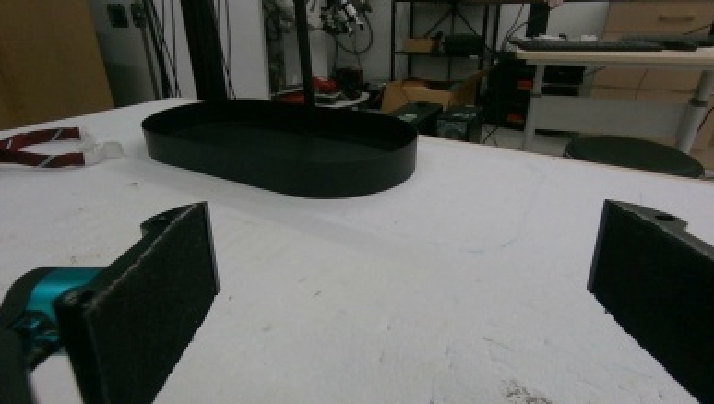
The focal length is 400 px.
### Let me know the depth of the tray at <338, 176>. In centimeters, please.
about 30.2 centimeters

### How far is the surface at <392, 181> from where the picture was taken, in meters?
about 0.322 meters

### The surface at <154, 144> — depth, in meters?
about 0.381 meters

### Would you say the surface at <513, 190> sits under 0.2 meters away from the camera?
no

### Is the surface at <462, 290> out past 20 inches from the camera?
no

